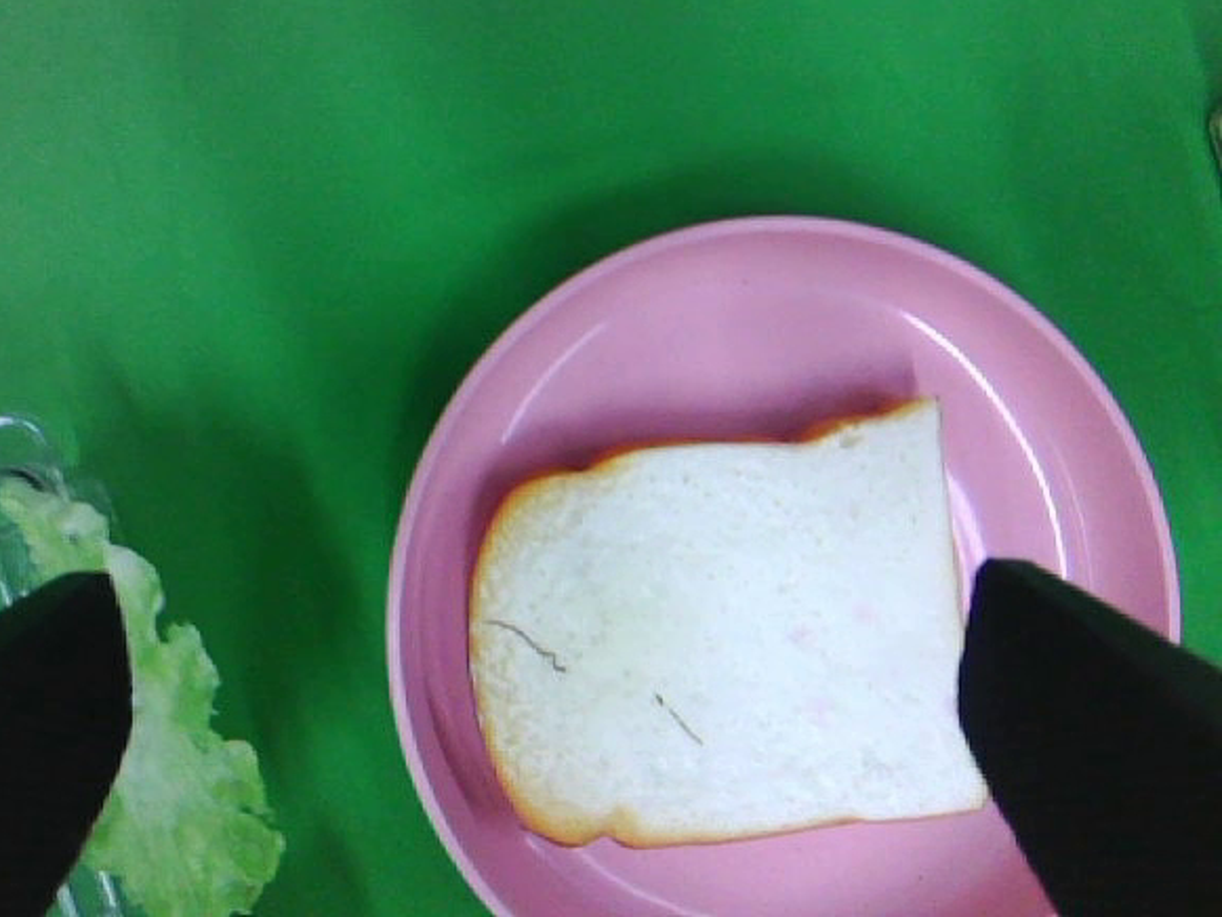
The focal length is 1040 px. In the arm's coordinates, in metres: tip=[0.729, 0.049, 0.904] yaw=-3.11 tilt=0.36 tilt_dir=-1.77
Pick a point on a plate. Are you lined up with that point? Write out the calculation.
Plate: pixel (766, 327)
Going straight down, the gripper lands at: (481, 476)
Offset right in the image ≈ 0.079 m
Offset up in the image ≈ 0.042 m
Image right, in the arm's axes = (cos(yaw), sin(yaw)) = (cos(-3.11), sin(-3.11)) = (-1.000, -0.032)
Image up, in the arm's axes = (-sin(yaw), cos(yaw)) = (0.032, -1.000)
Move = offset right × image right + offset up × image up = 0.079 × (-1.000, -0.032) + 0.042 × (0.032, -1.000) = (-0.078, -0.045) m
New position = tip + move = (0.729, 0.049) + (-0.078, -0.045) = (0.651, 0.004) m
Length of the move = √((-0.078)² + (-0.045)²) = 0.090 m
Lined up (within 0.02 m)? 0.090 ≥ 0.02, so no
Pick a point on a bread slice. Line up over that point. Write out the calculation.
Bread slice: pixel (720, 627)
Going straight down, the gripper lands at: (481, 476)
Offset right in the image ≈ 0.063 m
Offset up in the image ≈ -0.038 m
Image right, in the arm's axes = (cos(yaw), sin(yaw)) = (cos(-3.11), sin(-3.11)) = (-1.000, -0.032)
Image up, in the arm's axes = (-sin(yaw), cos(yaw)) = (0.032, -1.000)
Move = offset right × image right + offset up × image up = 0.063 × (-1.000, -0.032) + (-0.038) × (0.032, -1.000) = (-0.064, 0.036) m
New position = tip + move = (0.729, 0.049) + (-0.064, 0.036) = (0.665, 0.085) m
Length of the move = √((-0.064)² + 0.036²) = 0.073 m
Lined up already (within 0.02 m)? 0.073 ≥ 0.02, so no
